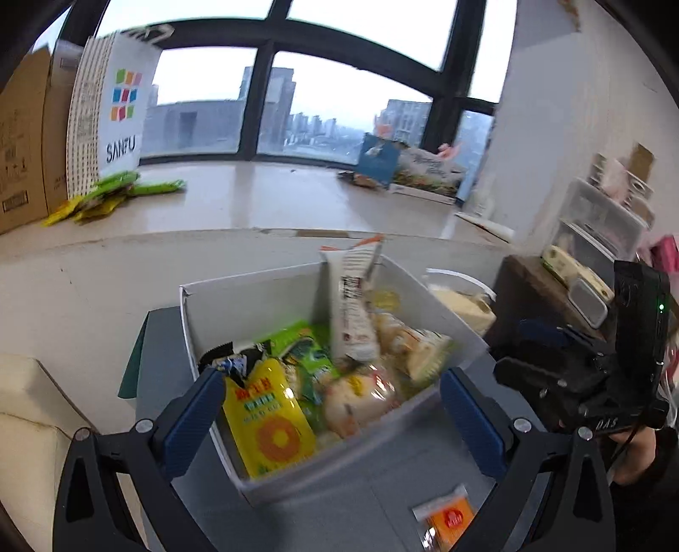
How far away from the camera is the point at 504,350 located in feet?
3.70

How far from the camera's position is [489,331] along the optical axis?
910 millimetres

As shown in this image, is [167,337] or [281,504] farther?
[167,337]

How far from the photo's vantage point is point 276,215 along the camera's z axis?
40.5cm

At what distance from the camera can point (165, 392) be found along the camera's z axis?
0.831 ft

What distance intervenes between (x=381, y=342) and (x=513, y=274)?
677 millimetres

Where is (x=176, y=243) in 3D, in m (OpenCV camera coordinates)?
(-0.220, -0.070, 0.309)

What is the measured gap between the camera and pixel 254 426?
21.0cm

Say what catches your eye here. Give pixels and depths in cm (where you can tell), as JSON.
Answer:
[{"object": "white bin", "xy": [255, 284], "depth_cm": 29.1}, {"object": "yellow packet", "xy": [271, 420], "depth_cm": 21.8}, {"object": "orange packet", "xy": [450, 515]}, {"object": "tall white packet", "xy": [352, 305], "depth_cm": 28.4}, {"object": "SANFU paper bag", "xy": [115, 110]}]

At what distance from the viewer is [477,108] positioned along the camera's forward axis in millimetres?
704

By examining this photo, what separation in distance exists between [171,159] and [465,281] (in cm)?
87.9

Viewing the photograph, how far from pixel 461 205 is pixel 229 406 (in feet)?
3.18

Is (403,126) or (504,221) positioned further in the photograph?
(403,126)

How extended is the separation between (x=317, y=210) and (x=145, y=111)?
0.69 meters

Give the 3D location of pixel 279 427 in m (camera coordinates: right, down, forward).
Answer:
(-0.051, 0.124, 0.217)

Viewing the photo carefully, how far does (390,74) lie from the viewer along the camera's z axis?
2.207ft

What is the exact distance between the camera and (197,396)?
0.08 m
